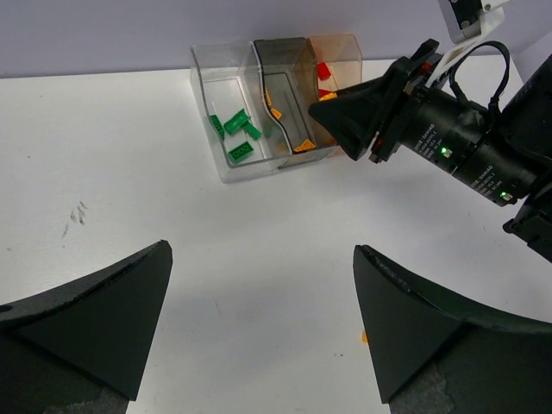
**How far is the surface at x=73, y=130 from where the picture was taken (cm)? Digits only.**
39.3

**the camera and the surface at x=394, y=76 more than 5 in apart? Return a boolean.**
True

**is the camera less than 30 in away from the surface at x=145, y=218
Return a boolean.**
True

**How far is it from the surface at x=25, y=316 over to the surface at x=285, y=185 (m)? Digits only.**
0.406

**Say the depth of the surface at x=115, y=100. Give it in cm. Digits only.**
41.7

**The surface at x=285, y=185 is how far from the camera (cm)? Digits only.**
46.5

